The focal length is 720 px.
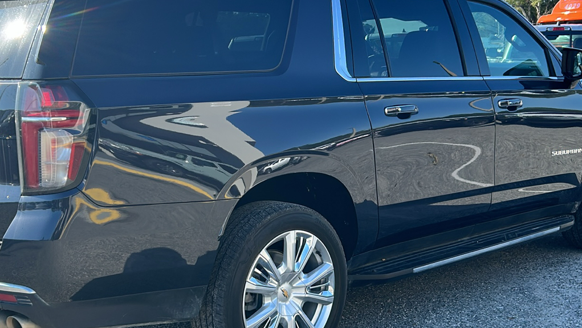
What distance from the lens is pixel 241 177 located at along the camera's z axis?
9.73ft

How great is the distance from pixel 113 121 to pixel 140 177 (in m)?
0.23

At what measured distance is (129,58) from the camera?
276 cm

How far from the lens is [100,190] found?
2612 millimetres

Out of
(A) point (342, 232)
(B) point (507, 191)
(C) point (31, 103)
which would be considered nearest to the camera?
(C) point (31, 103)

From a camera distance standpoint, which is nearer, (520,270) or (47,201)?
(47,201)

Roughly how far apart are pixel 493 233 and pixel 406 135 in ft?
3.61

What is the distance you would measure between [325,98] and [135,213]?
1.10 meters

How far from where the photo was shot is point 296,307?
326 centimetres

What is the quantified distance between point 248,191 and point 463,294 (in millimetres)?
1886

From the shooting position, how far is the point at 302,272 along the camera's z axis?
3.31 meters

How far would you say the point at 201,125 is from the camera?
112 inches

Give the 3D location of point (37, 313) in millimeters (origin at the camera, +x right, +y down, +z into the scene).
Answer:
(-946, 557, 2631)

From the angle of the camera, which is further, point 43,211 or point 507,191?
point 507,191

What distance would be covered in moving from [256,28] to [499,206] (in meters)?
2.00

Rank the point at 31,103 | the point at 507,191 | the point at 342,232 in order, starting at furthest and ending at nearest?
the point at 507,191, the point at 342,232, the point at 31,103

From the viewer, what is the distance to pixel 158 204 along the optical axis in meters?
2.74

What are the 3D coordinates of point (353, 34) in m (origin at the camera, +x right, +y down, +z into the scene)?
(0.31, -0.65, 3.62)

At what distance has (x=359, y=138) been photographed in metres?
3.44

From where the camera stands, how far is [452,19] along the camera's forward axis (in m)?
4.24

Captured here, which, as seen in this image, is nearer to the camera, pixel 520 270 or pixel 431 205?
pixel 431 205

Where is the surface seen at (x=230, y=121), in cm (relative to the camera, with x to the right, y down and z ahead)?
(-25, -17, 294)

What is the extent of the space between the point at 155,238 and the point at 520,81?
2710 mm
